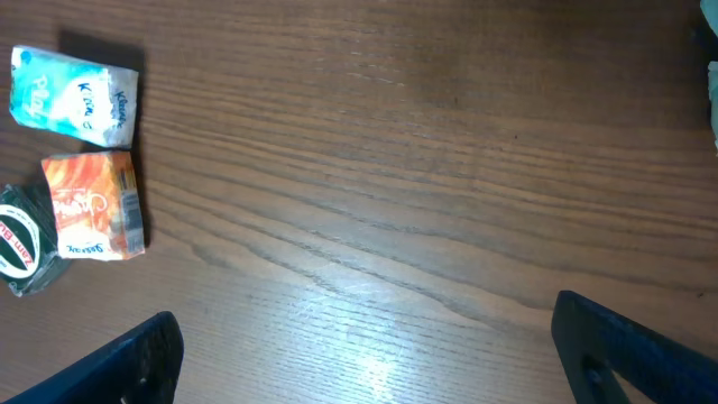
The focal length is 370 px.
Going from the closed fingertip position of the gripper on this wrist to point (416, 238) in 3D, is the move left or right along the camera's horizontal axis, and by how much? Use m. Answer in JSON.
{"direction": "right", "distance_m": 0.038}

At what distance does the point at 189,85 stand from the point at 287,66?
71 mm

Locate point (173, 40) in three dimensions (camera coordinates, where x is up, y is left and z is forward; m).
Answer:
(0.106, 0.121, 0.240)

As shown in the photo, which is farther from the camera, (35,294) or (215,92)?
(35,294)

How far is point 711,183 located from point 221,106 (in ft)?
0.932

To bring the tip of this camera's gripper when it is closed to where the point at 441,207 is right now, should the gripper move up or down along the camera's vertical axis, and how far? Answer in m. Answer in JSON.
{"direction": "up", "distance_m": 0.031}

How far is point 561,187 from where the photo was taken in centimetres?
20.4

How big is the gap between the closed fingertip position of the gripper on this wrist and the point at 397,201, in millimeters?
137

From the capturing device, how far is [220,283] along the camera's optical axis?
0.260 meters

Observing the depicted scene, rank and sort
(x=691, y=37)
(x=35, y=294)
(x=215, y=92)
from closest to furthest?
(x=691, y=37) < (x=215, y=92) < (x=35, y=294)

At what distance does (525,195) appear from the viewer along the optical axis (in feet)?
0.684

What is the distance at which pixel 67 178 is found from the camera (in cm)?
23.3

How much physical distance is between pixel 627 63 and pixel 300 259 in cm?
21.8

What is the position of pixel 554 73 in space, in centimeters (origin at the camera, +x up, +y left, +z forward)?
(6.9, -10.8, 19.6)

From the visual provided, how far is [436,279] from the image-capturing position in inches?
8.93

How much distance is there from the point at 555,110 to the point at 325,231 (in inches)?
5.98

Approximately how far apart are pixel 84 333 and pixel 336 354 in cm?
21.3

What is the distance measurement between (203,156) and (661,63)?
0.271 meters

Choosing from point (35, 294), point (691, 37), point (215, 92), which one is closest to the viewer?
point (691, 37)

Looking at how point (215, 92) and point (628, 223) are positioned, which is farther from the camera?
point (215, 92)

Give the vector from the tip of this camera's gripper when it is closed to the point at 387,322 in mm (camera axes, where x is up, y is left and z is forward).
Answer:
(-45, -21, 143)

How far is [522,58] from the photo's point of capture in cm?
19.8

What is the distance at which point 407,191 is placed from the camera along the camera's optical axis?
22.2 cm

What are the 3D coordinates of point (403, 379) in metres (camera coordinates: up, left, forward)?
(-0.120, -0.032, 0.242)

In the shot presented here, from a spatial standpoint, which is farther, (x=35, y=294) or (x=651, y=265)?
(x=35, y=294)

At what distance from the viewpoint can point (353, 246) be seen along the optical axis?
0.235 m

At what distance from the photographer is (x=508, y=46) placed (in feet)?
0.652
